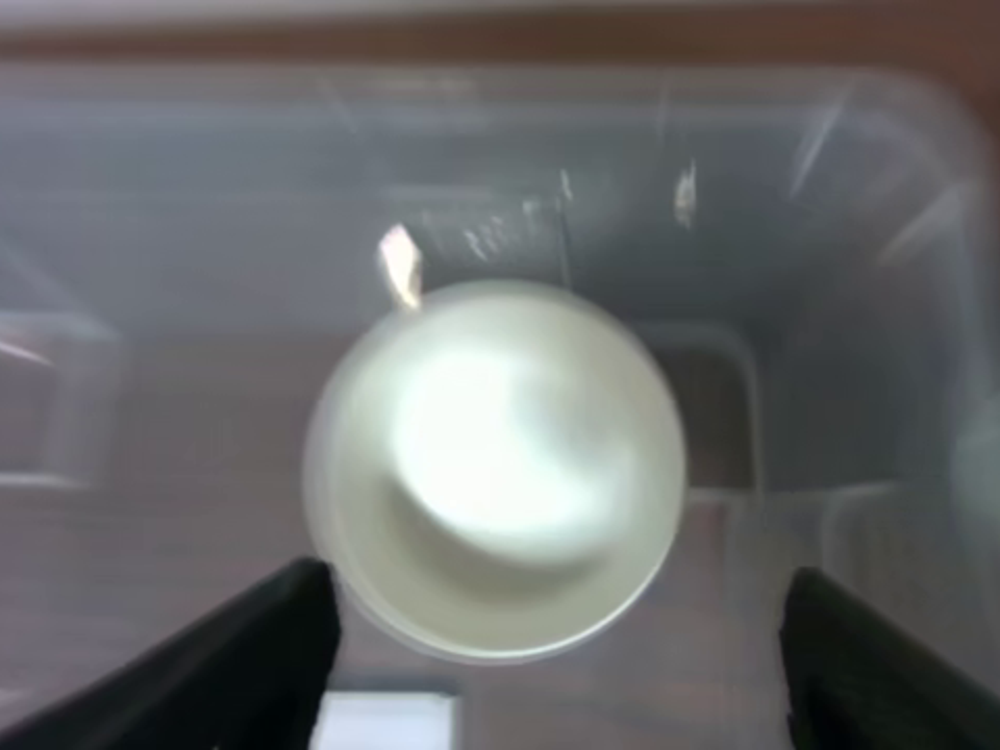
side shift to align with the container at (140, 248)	Left: 141 millimetres.
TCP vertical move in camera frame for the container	Up.
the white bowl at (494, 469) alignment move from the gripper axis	Left: 19 millimetres; down: 54 millimetres.
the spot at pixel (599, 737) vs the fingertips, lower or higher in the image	Lower.
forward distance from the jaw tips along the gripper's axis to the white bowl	123 millimetres.
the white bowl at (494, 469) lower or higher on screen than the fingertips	Higher.
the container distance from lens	230 millimetres.
